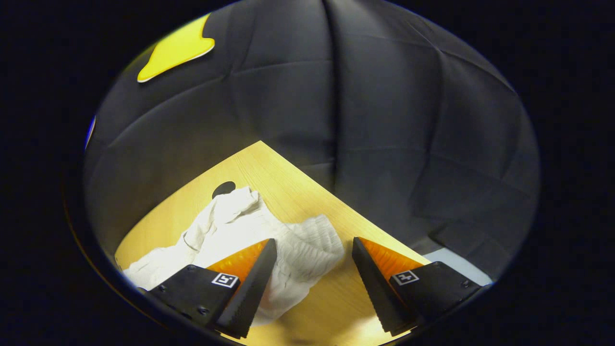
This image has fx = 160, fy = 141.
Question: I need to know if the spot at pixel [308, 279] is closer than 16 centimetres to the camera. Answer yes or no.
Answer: yes

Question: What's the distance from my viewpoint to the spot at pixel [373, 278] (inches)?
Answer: I'd say 3.0 inches.

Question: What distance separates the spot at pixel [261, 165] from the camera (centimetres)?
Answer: Maybe 26.2 centimetres.

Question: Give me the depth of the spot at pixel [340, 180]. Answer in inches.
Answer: It's roughly 18.6 inches from the lens.

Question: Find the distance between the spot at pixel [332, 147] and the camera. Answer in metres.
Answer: The depth is 0.433 metres.

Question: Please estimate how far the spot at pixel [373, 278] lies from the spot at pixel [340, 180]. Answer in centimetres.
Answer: About 40.6 centimetres.

